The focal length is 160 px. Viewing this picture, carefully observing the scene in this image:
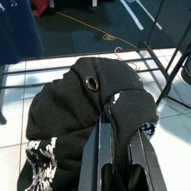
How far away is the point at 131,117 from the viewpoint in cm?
8.4

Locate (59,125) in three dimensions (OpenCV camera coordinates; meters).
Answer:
(-0.028, 0.023, 0.127)

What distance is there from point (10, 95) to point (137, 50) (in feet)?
3.141

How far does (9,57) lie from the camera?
70.6 centimetres

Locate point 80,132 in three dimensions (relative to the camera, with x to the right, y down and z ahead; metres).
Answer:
(-0.011, 0.026, 0.117)

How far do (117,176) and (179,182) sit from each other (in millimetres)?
842

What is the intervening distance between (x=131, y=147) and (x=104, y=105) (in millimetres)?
33

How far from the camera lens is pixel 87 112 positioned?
11.8cm

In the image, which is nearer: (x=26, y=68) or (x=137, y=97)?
(x=137, y=97)

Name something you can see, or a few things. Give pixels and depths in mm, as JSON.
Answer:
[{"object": "soft black garment", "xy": [90, 115], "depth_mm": 118}]

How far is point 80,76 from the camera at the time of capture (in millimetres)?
122

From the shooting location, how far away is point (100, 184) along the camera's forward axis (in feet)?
0.201

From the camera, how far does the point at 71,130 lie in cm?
12.3

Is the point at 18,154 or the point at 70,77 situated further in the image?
the point at 18,154

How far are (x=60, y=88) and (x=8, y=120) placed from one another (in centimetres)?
87.1

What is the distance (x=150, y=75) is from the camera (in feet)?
3.774

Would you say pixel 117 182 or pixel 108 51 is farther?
pixel 108 51

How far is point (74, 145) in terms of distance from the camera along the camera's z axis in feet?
0.363
